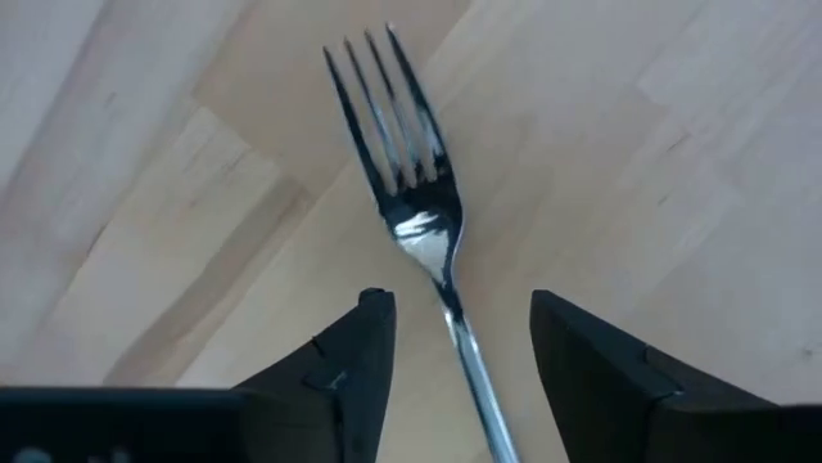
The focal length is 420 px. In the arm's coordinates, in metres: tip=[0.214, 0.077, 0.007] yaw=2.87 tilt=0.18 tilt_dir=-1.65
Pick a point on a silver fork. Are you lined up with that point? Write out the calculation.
Silver fork: pixel (420, 211)
Spot straight below the gripper: (451, 293)
Offset right in the image: about -0.009 m
Offset up in the image: about 0.025 m
Image right, in the arm's axes = (cos(yaw), sin(yaw)) = (cos(2.87), sin(2.87)) = (-0.963, 0.268)
Image up, in the arm's axes = (-sin(yaw), cos(yaw)) = (-0.268, -0.963)
Move = offset right * image right + offset up * image up = -0.009 * (-0.963, 0.268) + 0.025 * (-0.268, -0.963) = (0.002, -0.026) m
New position = tip + move = (0.214, 0.077) + (0.002, -0.026) = (0.216, 0.051) m
Distance to move = sqrt(0.002^2 + (-0.026)^2) = 0.026 m
Lined up (within 0.02 m)? 0.026 >= 0.02, so no
